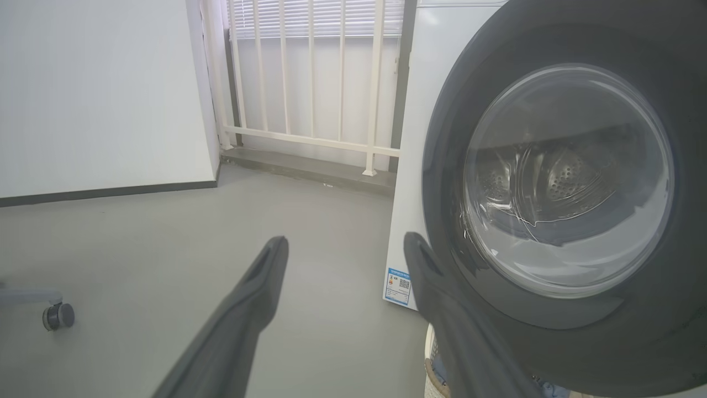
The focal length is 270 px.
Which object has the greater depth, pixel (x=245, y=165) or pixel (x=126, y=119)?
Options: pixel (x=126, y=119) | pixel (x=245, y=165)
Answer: pixel (x=245, y=165)
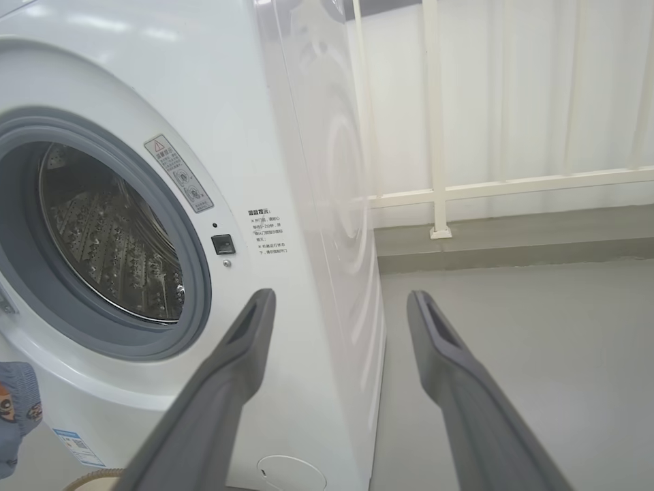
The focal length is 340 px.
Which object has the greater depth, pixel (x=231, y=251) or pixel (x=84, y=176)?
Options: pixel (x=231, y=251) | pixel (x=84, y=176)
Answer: pixel (x=84, y=176)
